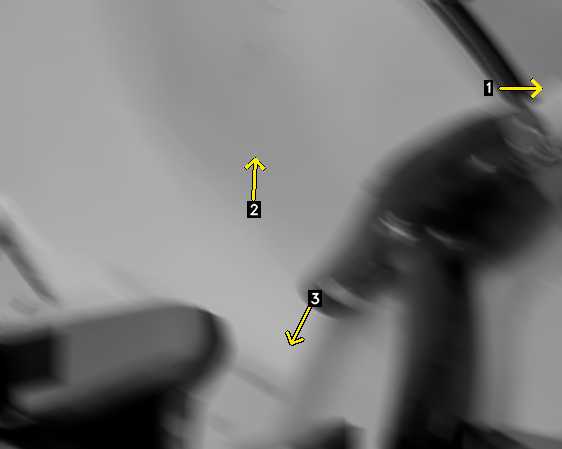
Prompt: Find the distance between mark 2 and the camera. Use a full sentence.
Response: From where the picture was taken, mark 2 is about 0.349 metres away.

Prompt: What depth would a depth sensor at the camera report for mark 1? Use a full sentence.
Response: Looking through the camera, mark 1 is about 0.243 metres away.

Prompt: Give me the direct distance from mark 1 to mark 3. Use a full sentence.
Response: The distance separating mark 1 and mark 3 is roughly 0.661 metres.

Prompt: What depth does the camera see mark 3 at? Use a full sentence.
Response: Mark 3 lies at roughly 0.631 metres from the camera.

